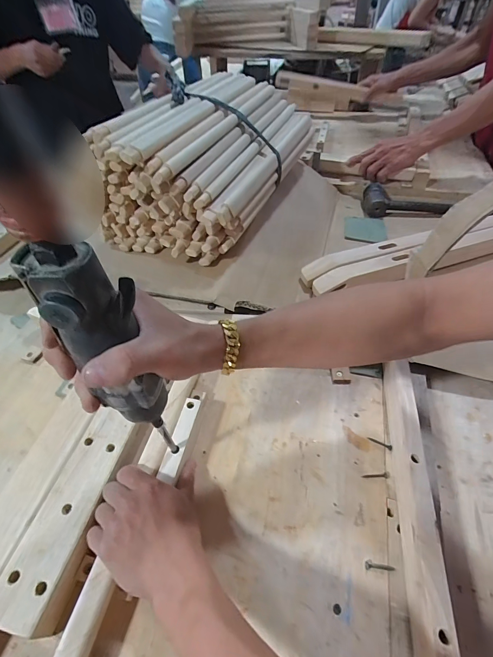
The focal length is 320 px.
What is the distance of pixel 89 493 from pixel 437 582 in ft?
1.119

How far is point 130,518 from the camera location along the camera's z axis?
0.988 feet

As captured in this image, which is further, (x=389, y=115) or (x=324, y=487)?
(x=389, y=115)

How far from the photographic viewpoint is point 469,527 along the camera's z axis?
0.361 metres

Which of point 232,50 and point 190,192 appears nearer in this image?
point 190,192

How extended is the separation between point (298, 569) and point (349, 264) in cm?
45.7

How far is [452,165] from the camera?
884 millimetres

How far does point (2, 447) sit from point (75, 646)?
0.840 feet

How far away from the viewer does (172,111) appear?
1.735 feet

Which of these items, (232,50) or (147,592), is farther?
(232,50)

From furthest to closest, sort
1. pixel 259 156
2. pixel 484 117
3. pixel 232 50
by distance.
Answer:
pixel 232 50
pixel 484 117
pixel 259 156

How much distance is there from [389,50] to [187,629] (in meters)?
1.691

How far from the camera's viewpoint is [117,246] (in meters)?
0.607

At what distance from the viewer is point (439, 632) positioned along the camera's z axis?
0.851 feet

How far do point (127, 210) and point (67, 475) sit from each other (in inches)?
16.04

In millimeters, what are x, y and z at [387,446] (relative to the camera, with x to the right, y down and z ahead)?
(177, 148, 403)

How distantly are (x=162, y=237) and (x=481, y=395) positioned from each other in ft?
1.817

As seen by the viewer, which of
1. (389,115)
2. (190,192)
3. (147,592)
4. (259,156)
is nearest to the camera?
(147,592)

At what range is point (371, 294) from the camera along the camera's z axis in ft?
0.947

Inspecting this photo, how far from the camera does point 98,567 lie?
304mm

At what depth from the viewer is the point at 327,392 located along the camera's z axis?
455mm

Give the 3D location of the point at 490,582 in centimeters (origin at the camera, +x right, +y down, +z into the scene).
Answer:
(25.0, 26.1, 33.0)

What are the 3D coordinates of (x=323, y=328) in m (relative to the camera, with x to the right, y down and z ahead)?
(0.068, 0.000, 0.284)
